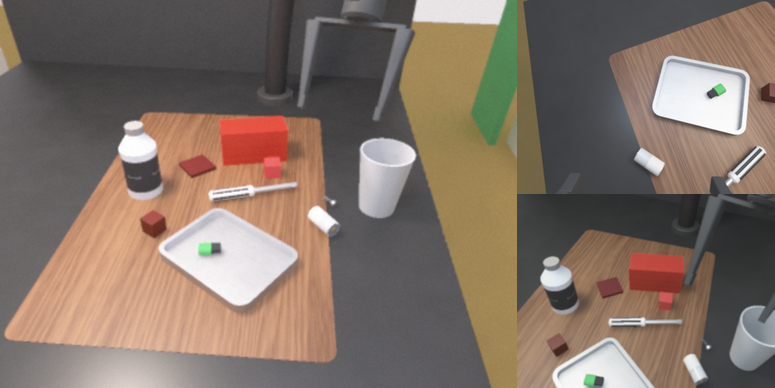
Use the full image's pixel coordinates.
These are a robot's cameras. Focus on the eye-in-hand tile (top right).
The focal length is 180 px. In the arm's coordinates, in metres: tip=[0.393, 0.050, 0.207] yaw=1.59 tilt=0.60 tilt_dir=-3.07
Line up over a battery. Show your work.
Battery: at (649, 161)
Where the gripper would land if lowered straight down: (649, 168)
Gap right in the image ≈ -0.001 m
Gap up in the image ≈ 0.011 m
Image right, in the arm's axes = (cos(yaw), sin(yaw)) = (cos(1.59), sin(1.59)) = (-0.019, 1.000)
Image up, in the arm's axes = (-sin(yaw), cos(yaw)) = (-1.000, -0.019)
Move = gap right * image right + gap up * image up = -0.001 * (-0.019, 1.000) + 0.011 * (-1.000, -0.019) = (-0.011, -0.001) m
Target = tip + move = (0.393, 0.050) + (-0.011, -0.001) = (0.382, 0.049) m
Length of the move = sqrt((-0.011)^2 + (-0.001)^2) = 0.011 m
Lined up before moving (within 0.02 m)? 0.011 < 0.02, so yes
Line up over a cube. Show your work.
Cube: at (768, 93)
Where the gripper would land if lowered straight down: (649, 168)
Gap right in the image ≈ 0.225 m
Gap up in the image ≈ 0.139 m
Image right, in the arm's axes = (cos(yaw), sin(yaw)) = (cos(1.59), sin(1.59)) = (-0.019, 1.000)
Image up, in the arm's axes = (-sin(yaw), cos(yaw)) = (-1.000, -0.019)
Move = gap right * image right + gap up * image up = 0.225 * (-0.019, 1.000) + 0.139 * (-1.000, -0.019) = (-0.143, 0.222) m
Target = tip + move = (0.393, 0.050) + (-0.143, 0.222) = (0.250, 0.272) m
Length of the move = sqrt((-0.143)^2 + 0.222^2) = 0.264 m
Lined up before moving (within 0.02 m)? 0.264 >= 0.02, so no
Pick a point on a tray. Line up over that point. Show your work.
Tray: at (693, 98)
Where the gripper would land if lowered straight down: (649, 168)
Gap right in the image ≈ 0.087 m
Gap up in the image ≈ 0.133 m
Image right, in the arm's axes = (cos(yaw), sin(yaw)) = (cos(1.59), sin(1.59)) = (-0.019, 1.000)
Image up, in the arm's axes = (-sin(yaw), cos(yaw)) = (-1.000, -0.019)
Move = gap right * image right + gap up * image up = 0.087 * (-0.019, 1.000) + 0.133 * (-1.000, -0.019) = (-0.135, 0.084) m
Target = tip + move = (0.393, 0.050) + (-0.135, 0.084) = (0.258, 0.134) m
Length of the move = sqrt((-0.135)^2 + 0.084^2) = 0.159 m
Lined up before moving (within 0.02 m)? 0.159 >= 0.02, so no
